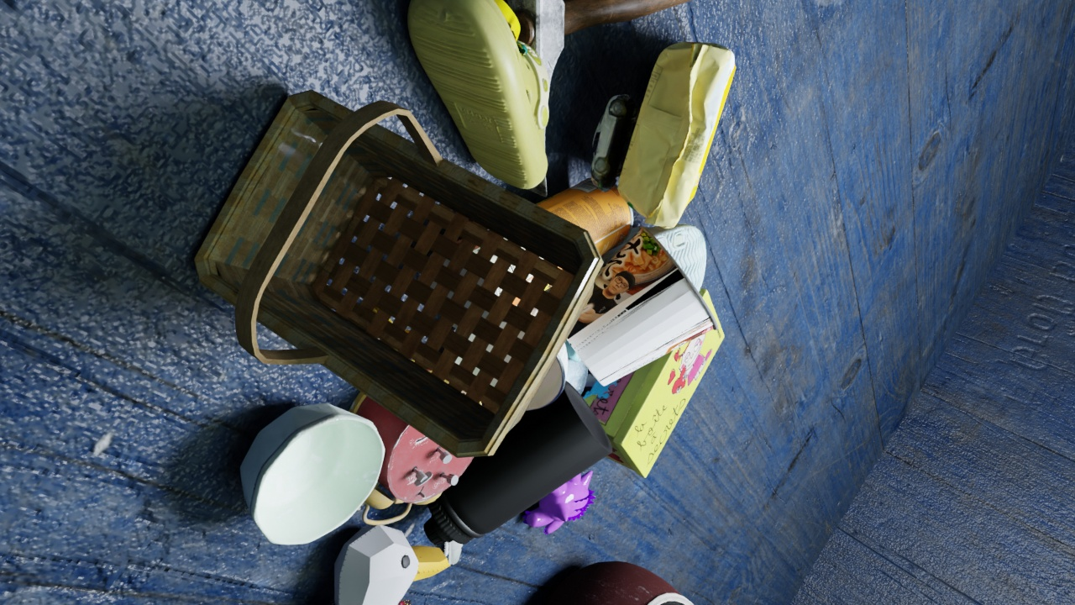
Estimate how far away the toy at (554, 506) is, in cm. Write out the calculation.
Edges: (522, 520), (592, 474)
Physical size across the view: about 10.7 cm
Size in the image = sqrt((592 - 522)^2 + (520 - 474)^2) = 84 px
Focal length: about 770 px
Distance = focal length * physical size / size in the image = 770 * 10.7 / 84 = 98.1 cm
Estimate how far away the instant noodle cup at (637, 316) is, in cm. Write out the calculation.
Edges: (568, 340), (704, 269)
Physical size across the view: about 14.9 cm
Size in the image = sqrt((704 - 568)^2 + (340 - 269)^2) = 153 px
Distance = focal length * physical size / size in the image = 770 * 14.9 / 153 = 75.0 cm
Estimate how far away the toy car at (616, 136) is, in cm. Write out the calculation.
Edges: (624, 94), (597, 187)
Physical size across the view: about 8.9 cm
Size in the image = sqrt((624 - 597)^2 + (187 - 94)^2) = 97 px
Distance = focal length * physical size / size in the image = 770 * 8.9 / 97 = 70.6 cm
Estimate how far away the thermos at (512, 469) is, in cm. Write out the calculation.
Edges: (424, 530), (595, 415)
Physical size across the view: about 20.8 cm
Size in the image = sqrt((595 - 424)^2 + (530 - 415)^2) = 206 px
Distance = focal length * physical size / size in the image = 770 * 20.8 / 206 = 77.7 cm
